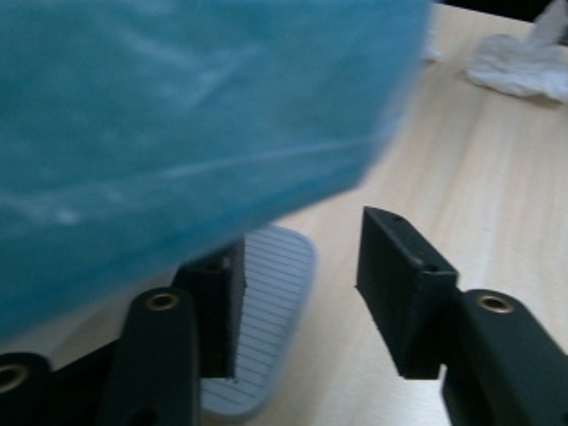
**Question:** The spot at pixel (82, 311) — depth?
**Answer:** ~148 millimetres

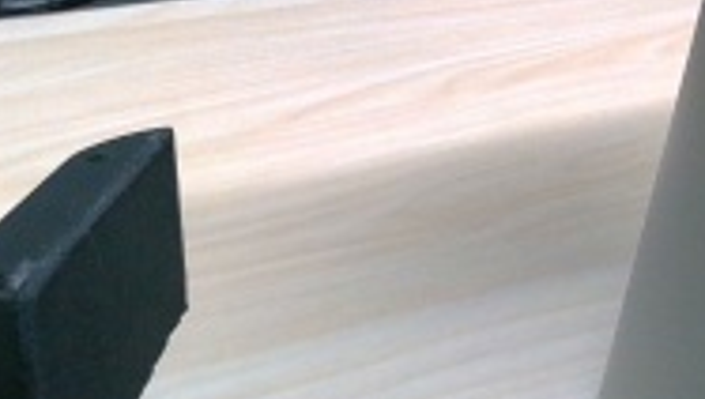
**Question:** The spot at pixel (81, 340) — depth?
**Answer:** ~77 millimetres

